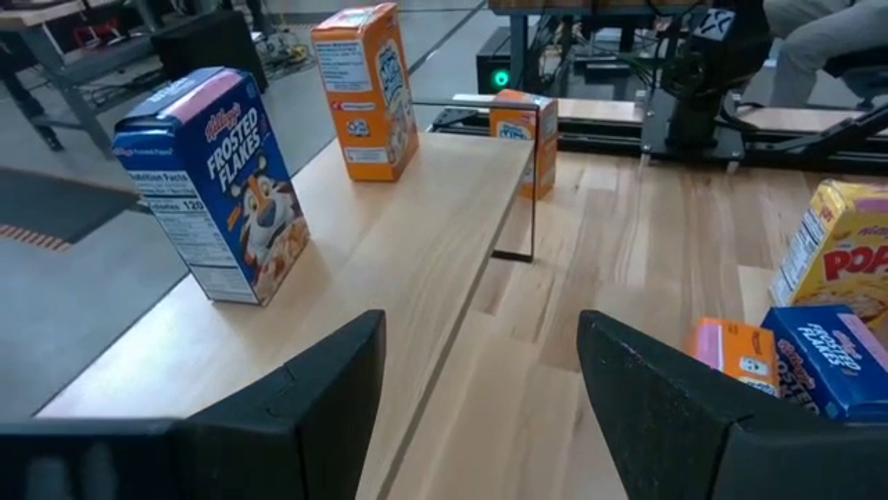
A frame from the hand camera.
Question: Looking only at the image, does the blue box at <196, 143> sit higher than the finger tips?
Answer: Yep

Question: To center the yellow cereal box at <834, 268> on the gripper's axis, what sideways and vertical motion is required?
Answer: Right: 30.3 centimetres, then down: 7.9 centimetres

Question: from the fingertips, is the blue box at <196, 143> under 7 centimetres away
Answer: Nope

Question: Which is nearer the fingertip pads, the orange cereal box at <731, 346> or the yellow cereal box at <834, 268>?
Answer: The orange cereal box

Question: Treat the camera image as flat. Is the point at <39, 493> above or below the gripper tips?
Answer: Below

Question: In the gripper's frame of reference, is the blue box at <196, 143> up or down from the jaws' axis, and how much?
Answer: Up: 3.2 centimetres

